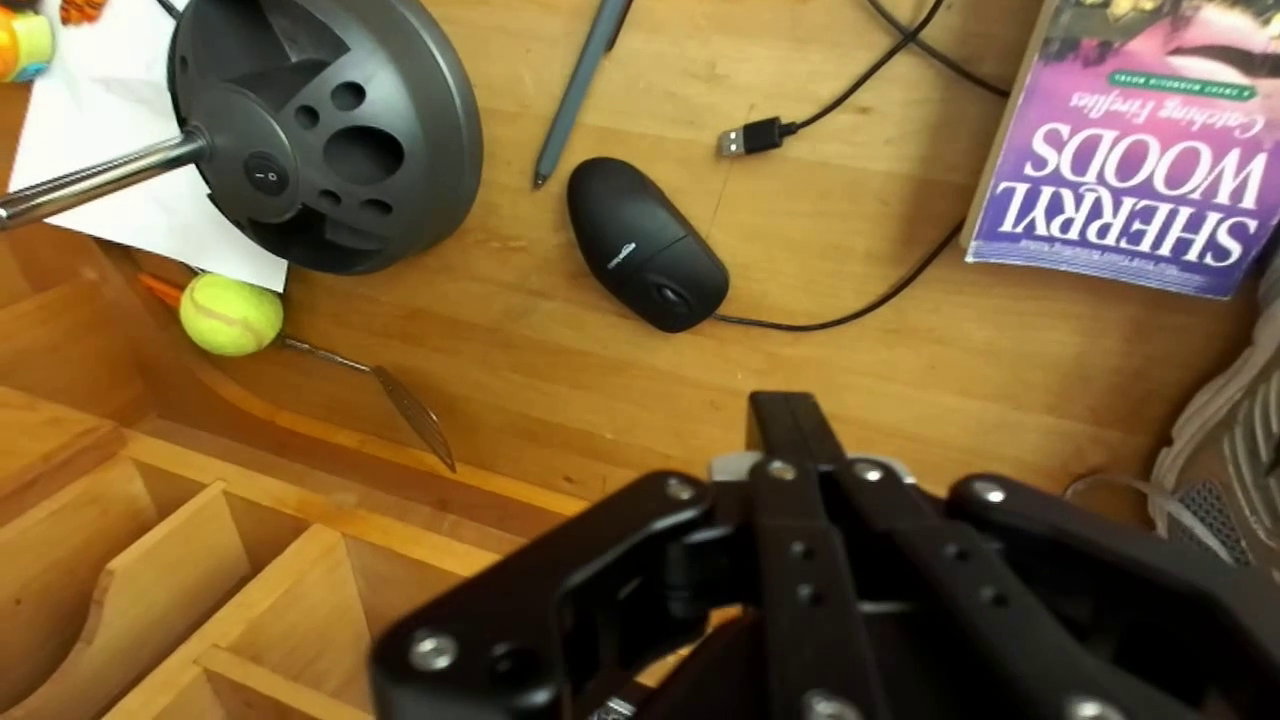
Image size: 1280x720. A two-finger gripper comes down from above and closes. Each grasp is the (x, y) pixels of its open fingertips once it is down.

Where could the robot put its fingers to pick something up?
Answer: [[749, 96], [770, 168]]

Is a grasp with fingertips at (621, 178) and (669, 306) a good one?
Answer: No

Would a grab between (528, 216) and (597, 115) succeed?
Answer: No

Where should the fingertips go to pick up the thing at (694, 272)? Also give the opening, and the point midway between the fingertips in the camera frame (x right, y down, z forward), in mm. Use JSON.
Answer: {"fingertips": [[577, 261], [688, 173]], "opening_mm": 89, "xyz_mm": [-9, -78, 400]}

